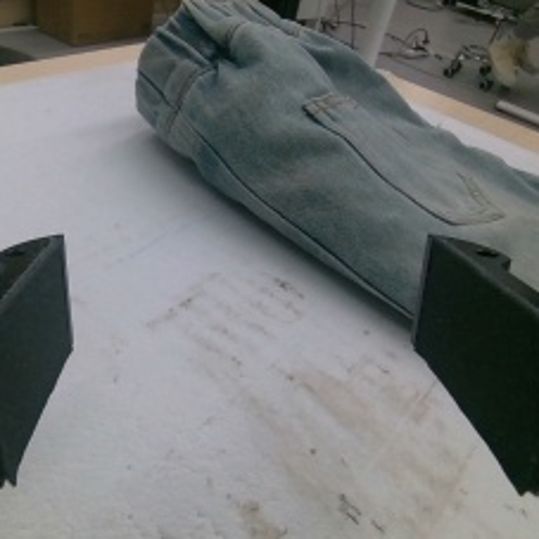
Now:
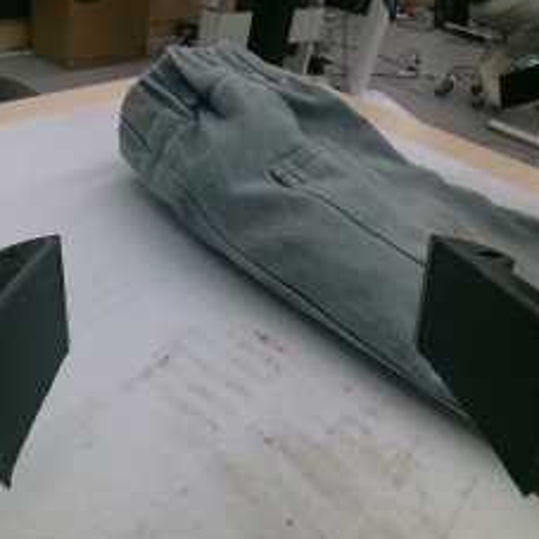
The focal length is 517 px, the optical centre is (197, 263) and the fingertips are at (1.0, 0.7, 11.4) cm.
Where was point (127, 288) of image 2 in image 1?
[147, 236]
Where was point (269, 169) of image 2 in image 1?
[300, 106]
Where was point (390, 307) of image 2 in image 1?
[409, 259]
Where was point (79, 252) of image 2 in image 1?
[99, 202]
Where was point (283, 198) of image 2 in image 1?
[307, 146]
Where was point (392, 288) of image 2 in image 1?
[412, 240]
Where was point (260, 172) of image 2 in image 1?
[284, 115]
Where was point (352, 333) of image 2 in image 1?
[370, 282]
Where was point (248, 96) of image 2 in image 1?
[266, 41]
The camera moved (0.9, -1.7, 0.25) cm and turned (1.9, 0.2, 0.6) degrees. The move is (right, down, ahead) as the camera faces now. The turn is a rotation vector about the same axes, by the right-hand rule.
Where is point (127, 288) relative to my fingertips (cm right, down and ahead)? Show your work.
Same point in image 1: (147, 236)
Lens distortion: small
With the camera's turn undone = (147, 236) rotated by (-1.9, -0.2, -0.6) degrees = (145, 254)
Shift in y = 254 - 288 = -34 px
Pixels from centre = 254 - 263 = -9 px
Depth = (focal length * move down - pixels from centre * move ahead) / shift = (517 * (-1.7) - (-9) * 0.25) / (-34) = (-878.9 - (-2.25)) / (-34) = -876.65 / (-34) = 25.8 cm
Right of the camera = (x - centre x) * depth / focal length = (127 - 197) * 25.8 / 517 = -3.5 cm
Down from the camera = (y - centre y) * depth / focal length = (288 - 263) * 25.8 / 517 = 1.2 cm
From the fingertips = (right, down, depth) - fingertips = (-3.5, 1.2, 25.8) - (1.0, 0.7, 11.4) = (-4.5, 0.5, 14.4) cm
Would closing now pinch that exact spot? no
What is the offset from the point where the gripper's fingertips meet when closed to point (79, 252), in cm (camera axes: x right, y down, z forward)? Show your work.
Same point in image 1: (99, 202)
Lens distortion: small
With the camera's turn undone = (99, 202) rotated by (-1.9, -0.2, -0.6) degrees = (97, 220)
Shift in y = 220 - 252 = -32 px
Pixels from centre = 220 - 263 = -43 px
Depth = (focal length * move down - pixels from centre * move ahead) / shift = (517 * (-1.7) - (-43) * 0.25) / (-32) = (-878.9 - (-10.75)) / (-32) = -868.15 / (-32) = 27.1 cm
Right of the camera = (x - centre x) * depth / focal length = (79 - 197) * 27.1 / 517 = -6.2 cm
Down from the camera = (y - centre y) * depth / focal length = (252 - 263) * 27.1 / 517 = -0.6 cm
From the fingertips = (right, down, depth) - fingertips = (-6.2, -0.6, 27.1) - (1.0, 0.7, 11.4) = (-7.2, -1.3, 15.7) cm
Would closing now pinch that exact spot? no
